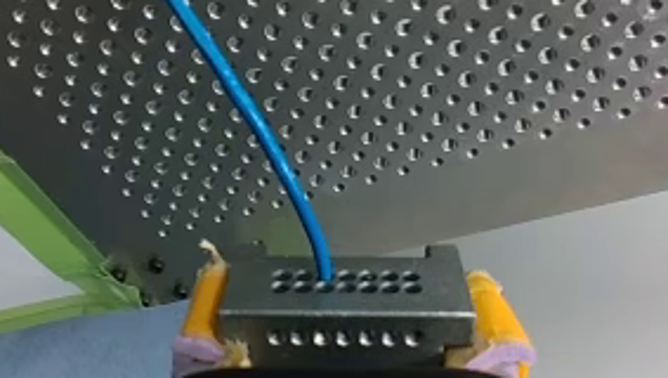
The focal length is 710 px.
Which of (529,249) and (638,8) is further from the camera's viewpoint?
(529,249)

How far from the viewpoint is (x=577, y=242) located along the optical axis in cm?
50.2

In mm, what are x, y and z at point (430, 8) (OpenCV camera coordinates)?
(45, -85, 333)

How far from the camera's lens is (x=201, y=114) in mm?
383

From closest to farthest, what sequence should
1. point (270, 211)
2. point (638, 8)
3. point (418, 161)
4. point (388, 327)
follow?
point (388, 327) → point (638, 8) → point (418, 161) → point (270, 211)

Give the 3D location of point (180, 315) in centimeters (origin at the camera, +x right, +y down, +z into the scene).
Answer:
(-13.9, 11.4, 64.6)

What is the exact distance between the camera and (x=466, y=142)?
392 millimetres

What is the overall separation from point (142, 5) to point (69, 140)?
10.4cm

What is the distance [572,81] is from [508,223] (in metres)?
0.11

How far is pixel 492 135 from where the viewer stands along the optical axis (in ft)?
1.28

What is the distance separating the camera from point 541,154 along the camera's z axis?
396mm

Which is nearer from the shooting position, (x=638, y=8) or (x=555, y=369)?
(x=638, y=8)

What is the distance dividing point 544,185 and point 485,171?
0.123ft

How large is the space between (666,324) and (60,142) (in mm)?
477

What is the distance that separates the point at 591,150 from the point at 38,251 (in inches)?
13.84

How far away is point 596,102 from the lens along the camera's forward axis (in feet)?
1.23

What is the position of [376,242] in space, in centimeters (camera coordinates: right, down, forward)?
(2.7, 3.4, 45.4)

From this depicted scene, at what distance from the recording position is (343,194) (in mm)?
424

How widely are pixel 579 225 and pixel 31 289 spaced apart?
1.271 feet

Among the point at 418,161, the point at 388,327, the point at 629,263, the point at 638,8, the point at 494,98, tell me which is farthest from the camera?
the point at 629,263

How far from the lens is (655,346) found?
2.001 feet

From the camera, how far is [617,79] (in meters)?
0.36

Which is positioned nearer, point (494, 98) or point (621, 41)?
point (621, 41)
